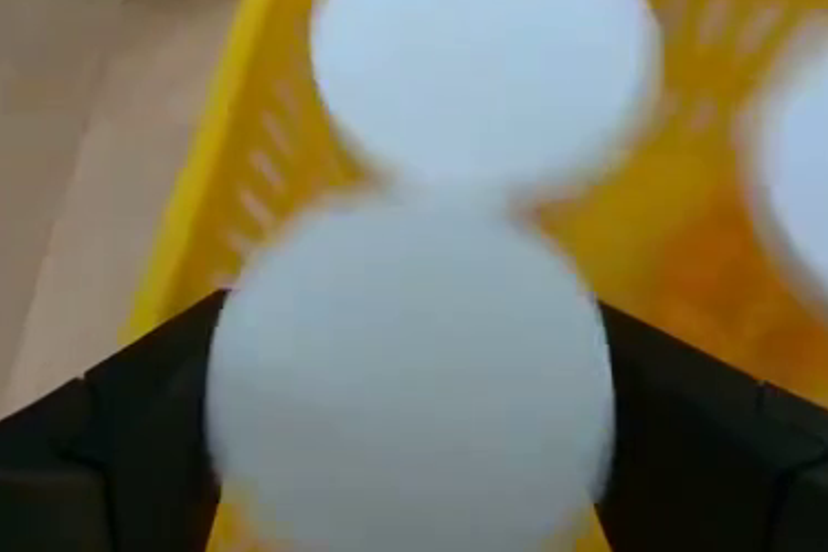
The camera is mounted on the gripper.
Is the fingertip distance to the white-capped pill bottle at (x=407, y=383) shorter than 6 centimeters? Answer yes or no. Yes.
